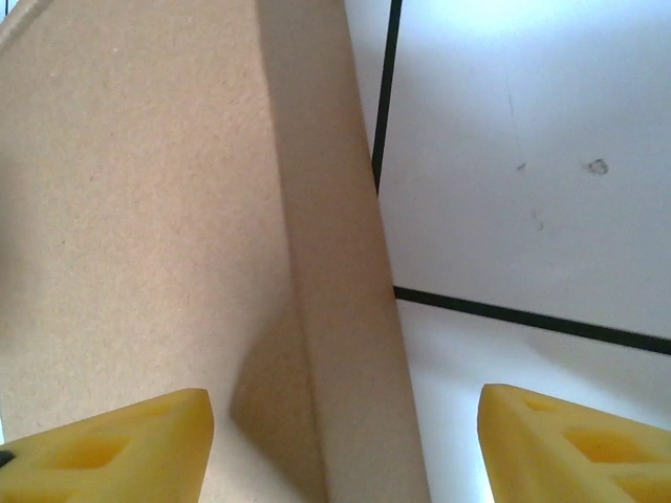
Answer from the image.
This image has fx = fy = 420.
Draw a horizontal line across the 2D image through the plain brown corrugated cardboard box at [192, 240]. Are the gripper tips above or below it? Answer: below
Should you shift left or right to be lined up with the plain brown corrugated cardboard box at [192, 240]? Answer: left
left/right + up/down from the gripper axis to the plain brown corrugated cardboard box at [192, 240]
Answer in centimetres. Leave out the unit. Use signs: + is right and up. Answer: -3.9, 2.9
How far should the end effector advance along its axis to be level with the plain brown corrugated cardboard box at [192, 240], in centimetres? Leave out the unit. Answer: 2.8
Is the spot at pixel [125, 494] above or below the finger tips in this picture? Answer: below
